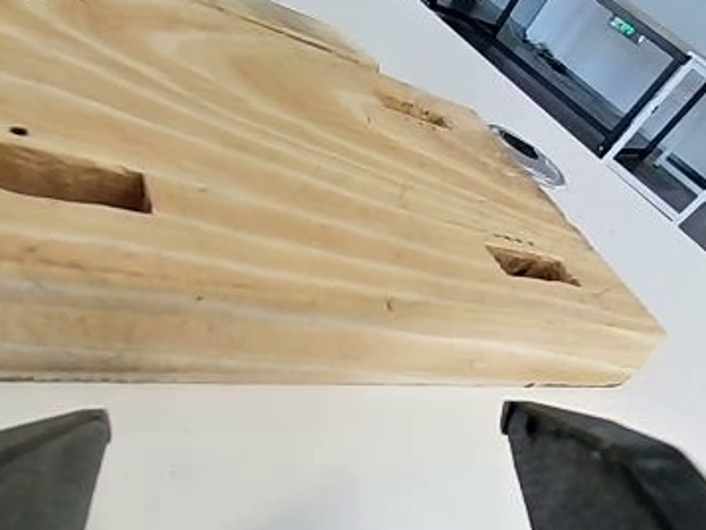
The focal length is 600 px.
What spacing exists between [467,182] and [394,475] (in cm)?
12.2

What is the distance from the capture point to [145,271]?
10.9 centimetres

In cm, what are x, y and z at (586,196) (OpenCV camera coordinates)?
(14.5, -4.1, 38.8)

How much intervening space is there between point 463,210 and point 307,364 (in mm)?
89

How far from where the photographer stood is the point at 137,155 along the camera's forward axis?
0.132m

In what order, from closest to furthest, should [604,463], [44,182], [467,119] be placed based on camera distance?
[604,463], [44,182], [467,119]

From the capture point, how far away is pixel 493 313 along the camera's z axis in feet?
0.555

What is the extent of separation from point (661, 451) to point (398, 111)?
0.195m

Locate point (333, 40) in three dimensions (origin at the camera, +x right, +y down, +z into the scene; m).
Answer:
(-0.009, -0.094, 0.270)

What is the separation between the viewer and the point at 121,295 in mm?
107

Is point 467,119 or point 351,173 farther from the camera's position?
point 467,119

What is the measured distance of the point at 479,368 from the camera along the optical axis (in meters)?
0.186

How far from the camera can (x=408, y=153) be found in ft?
0.722

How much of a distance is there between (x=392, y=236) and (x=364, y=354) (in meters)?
0.035

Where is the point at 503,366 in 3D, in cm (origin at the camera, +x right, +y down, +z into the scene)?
(4.8, 3.3, 19.2)

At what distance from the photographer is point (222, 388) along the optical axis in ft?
0.445

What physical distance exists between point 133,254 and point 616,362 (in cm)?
18.4

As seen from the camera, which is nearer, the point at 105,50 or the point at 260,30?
the point at 105,50

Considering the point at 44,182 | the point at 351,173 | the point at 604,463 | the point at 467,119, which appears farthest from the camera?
the point at 467,119

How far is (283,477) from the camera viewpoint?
12.6 centimetres

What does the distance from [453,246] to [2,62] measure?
0.123 metres

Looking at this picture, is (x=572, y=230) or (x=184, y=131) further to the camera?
(x=572, y=230)

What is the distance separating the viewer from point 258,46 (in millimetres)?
219
